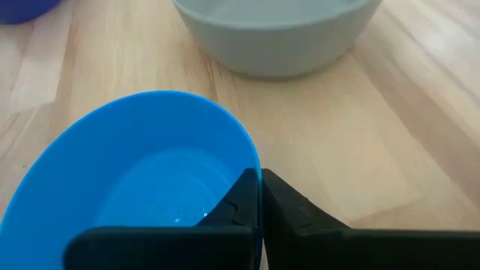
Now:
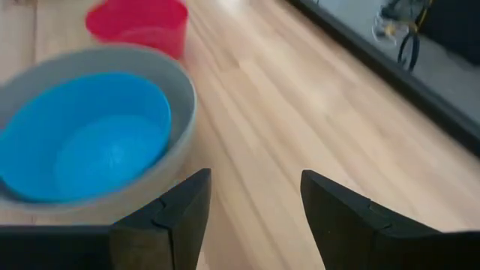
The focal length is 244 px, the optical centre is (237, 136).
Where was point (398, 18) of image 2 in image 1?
out of view
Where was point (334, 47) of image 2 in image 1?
out of view
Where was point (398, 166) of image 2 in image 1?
out of view
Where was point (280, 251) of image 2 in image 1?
out of view
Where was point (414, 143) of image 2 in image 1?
out of view
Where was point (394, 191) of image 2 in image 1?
out of view
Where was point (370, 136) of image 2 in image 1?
out of view
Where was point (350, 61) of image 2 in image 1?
out of view
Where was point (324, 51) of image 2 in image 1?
out of view
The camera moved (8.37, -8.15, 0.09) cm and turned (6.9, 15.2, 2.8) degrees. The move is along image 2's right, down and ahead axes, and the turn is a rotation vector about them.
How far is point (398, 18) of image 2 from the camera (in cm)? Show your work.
Match in image 1: out of view, so can't triangulate
Estimated depth ~ 203.6 cm
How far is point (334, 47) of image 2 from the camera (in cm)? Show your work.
Match in image 1: out of view, so can't triangulate
Estimated depth ~ 34.4 cm
